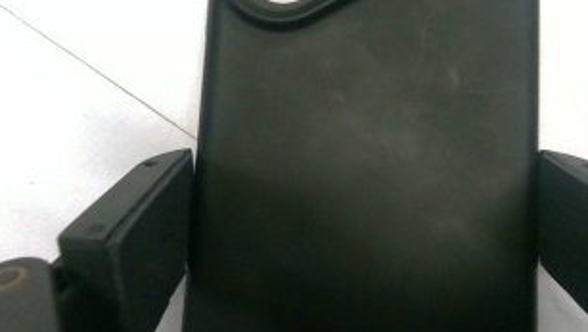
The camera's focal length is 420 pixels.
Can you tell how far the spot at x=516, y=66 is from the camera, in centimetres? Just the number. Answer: 8
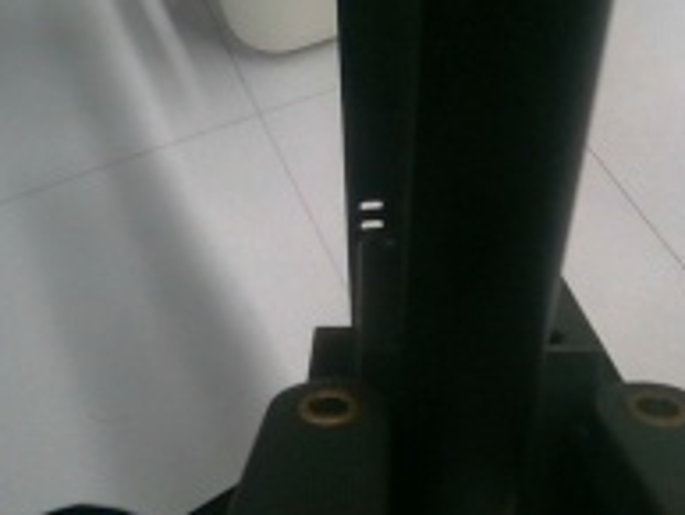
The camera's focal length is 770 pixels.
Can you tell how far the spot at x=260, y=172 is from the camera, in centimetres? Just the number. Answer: 25
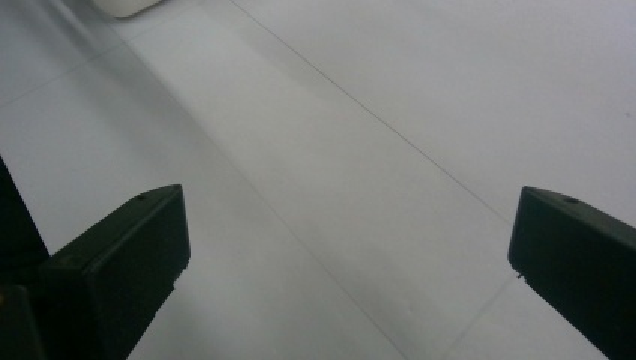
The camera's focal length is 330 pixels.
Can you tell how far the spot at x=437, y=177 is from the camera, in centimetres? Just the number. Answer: 20
